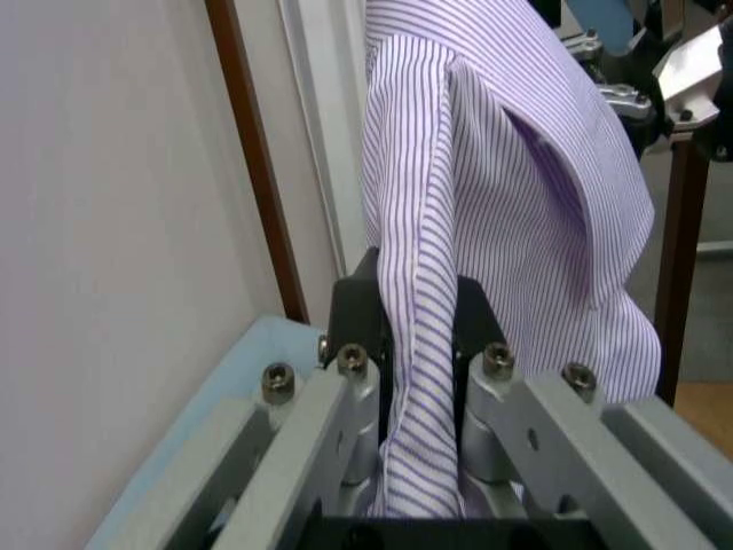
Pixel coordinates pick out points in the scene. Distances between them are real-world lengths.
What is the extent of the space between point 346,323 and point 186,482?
0.052 meters

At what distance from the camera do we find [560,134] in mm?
140

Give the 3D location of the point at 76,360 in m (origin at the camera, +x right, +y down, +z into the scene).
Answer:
(-0.357, 0.077, 0.455)

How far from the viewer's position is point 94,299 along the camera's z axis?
47.7cm

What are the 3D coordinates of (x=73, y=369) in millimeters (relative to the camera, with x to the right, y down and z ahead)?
(-358, 85, 454)

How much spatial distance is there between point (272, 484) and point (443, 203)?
0.080 metres

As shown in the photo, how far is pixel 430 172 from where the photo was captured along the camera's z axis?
0.386 feet

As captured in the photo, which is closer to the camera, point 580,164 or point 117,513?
point 580,164

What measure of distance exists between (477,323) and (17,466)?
52.1 cm

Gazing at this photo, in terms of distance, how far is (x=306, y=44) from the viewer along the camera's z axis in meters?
0.981

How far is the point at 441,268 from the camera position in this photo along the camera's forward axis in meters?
0.108

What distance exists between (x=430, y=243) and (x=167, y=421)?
0.601 meters

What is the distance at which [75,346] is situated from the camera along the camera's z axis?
45.4 cm

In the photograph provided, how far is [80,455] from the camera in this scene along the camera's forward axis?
0.459 metres

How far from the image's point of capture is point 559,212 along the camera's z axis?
153 millimetres

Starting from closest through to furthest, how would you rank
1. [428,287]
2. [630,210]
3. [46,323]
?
[428,287] → [630,210] → [46,323]

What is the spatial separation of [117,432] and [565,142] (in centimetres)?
58.7

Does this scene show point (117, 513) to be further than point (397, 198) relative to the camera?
Yes

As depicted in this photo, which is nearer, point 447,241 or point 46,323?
point 447,241

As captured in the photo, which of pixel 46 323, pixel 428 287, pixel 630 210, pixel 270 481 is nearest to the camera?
pixel 270 481

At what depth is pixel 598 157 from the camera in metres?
0.148

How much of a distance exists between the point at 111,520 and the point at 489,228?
1.824 ft

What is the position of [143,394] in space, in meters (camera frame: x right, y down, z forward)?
(-0.325, 0.130, 0.544)
